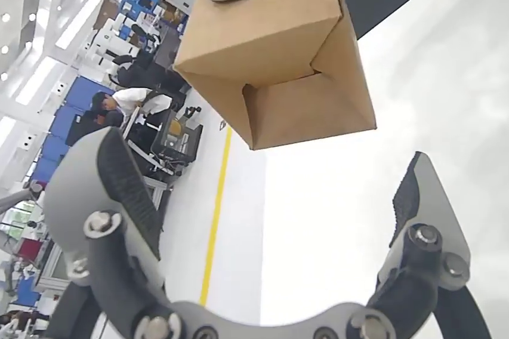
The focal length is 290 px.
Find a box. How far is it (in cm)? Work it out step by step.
Location: (274, 61)
Edges: (187, 80), (354, 32)
Apparent size = √((354 − 187)² + (80 − 32)²) = 174 px
Actual size ≈ 8.2 cm
Depth = focal length × actual size ÷ apparent size = 290 × 8.2 ÷ 174 = 13.7 cm
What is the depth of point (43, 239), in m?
2.662
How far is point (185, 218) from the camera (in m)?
2.701
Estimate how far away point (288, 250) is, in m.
0.547
